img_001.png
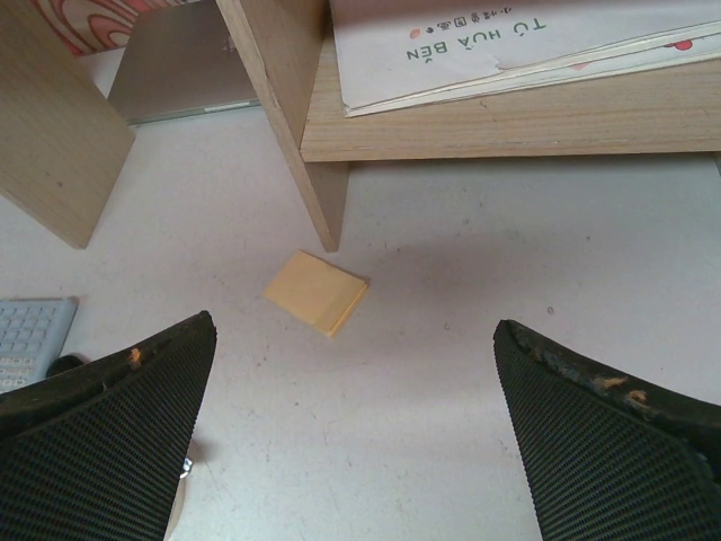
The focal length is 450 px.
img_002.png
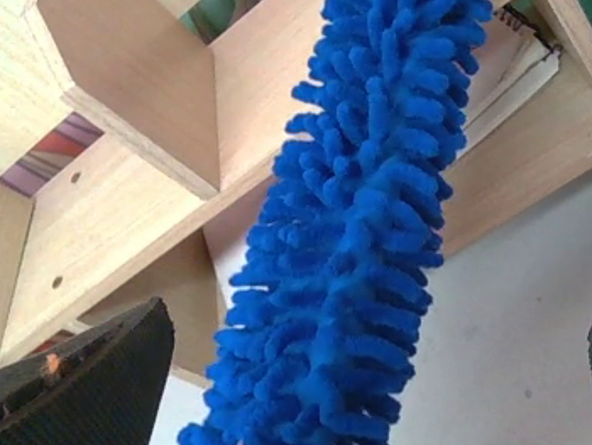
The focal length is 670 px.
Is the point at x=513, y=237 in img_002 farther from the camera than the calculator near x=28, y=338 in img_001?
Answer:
yes
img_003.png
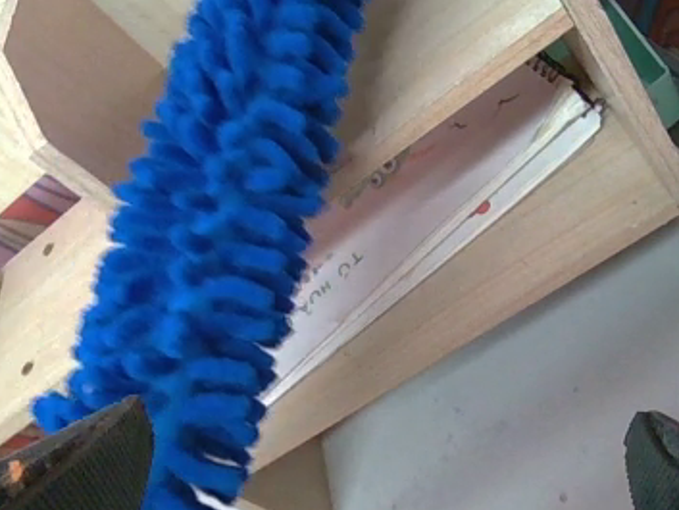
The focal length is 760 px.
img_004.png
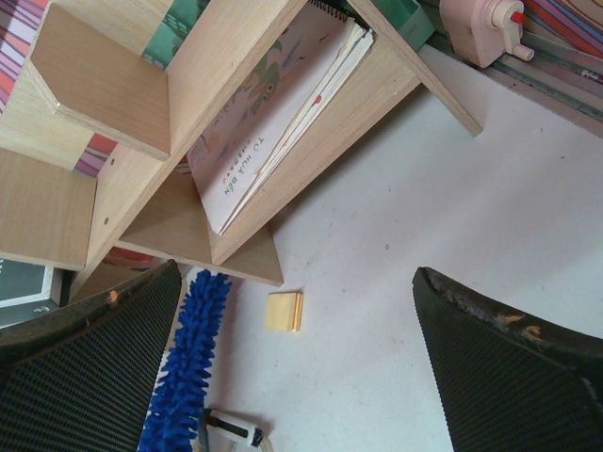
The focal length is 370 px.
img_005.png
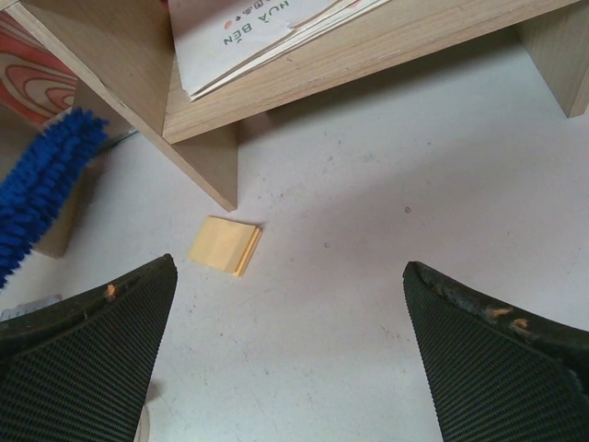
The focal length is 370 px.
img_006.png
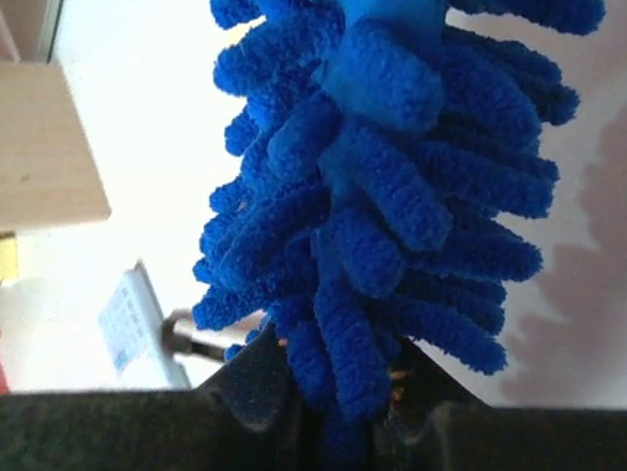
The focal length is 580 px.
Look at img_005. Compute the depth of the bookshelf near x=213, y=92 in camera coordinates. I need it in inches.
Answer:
11.3 inches
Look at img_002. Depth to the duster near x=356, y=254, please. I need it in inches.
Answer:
9.6 inches
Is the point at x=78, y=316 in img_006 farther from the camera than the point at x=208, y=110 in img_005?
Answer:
yes
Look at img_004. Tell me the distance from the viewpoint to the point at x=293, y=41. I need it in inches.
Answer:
16.5 inches
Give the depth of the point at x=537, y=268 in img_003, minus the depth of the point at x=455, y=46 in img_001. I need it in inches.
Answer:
4.7 inches
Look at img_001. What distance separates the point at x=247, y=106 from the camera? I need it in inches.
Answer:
19.2 inches
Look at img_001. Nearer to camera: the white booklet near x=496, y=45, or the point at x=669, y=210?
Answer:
the white booklet near x=496, y=45
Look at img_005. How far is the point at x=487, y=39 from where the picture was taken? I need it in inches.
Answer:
14.5 inches
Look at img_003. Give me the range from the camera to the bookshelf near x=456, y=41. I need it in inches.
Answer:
12.6 inches
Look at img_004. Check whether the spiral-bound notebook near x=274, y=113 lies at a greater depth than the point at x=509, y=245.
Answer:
yes
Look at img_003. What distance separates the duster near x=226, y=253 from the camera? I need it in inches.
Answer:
9.7 inches
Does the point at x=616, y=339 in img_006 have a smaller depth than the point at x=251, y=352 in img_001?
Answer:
yes
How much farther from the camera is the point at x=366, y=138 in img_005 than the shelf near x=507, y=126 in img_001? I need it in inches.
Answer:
4.2 inches
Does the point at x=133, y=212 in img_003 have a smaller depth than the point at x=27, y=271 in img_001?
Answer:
yes
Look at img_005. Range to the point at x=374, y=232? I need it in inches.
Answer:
12.6 inches
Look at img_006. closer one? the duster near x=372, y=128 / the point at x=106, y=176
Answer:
the duster near x=372, y=128
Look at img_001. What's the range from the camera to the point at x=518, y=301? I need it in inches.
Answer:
13.3 inches
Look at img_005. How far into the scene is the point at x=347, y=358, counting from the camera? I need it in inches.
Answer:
11.1 inches
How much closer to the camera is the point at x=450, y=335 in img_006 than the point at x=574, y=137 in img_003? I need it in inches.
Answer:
12.3 inches
